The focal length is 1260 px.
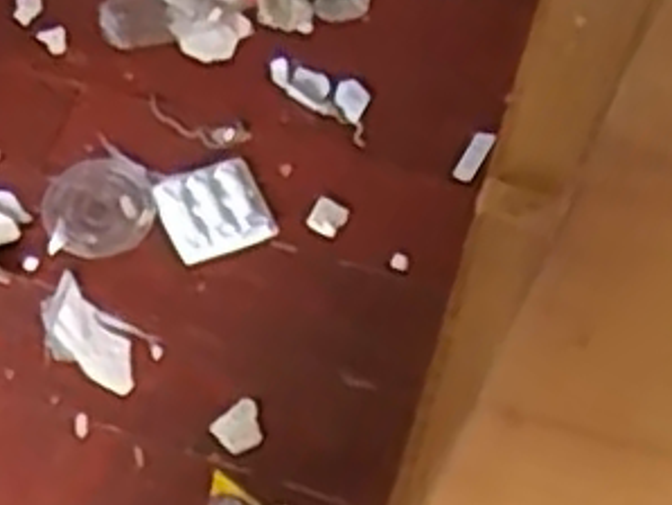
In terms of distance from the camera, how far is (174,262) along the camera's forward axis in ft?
4.975

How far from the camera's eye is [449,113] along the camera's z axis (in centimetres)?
161.2

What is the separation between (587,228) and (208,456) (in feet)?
3.013

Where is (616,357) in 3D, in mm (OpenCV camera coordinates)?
(131, 50, 611)

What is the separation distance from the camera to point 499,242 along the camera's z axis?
1.514m

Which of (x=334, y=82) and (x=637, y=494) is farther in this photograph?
(x=334, y=82)

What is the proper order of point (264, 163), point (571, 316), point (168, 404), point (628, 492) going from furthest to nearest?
1. point (264, 163)
2. point (168, 404)
3. point (628, 492)
4. point (571, 316)

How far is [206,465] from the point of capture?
138.7cm

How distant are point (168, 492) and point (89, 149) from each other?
18.62 inches

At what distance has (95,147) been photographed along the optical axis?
1.596 meters

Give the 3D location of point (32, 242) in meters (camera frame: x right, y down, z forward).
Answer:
(-0.368, -0.013, 1.505)

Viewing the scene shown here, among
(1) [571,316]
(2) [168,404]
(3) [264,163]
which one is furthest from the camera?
(3) [264,163]

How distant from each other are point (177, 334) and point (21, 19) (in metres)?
0.518

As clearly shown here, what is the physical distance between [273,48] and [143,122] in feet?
0.652

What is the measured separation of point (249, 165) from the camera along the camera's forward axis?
1.588 meters

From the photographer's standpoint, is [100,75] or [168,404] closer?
[168,404]

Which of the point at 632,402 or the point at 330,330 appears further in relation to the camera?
the point at 330,330

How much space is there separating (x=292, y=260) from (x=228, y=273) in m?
0.080

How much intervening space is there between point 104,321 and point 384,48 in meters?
0.522

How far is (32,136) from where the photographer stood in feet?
5.259

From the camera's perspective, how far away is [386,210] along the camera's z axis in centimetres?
156.9

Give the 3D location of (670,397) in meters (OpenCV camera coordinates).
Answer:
(0.162, 0.072, 0.634)

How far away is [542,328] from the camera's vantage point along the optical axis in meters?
0.620
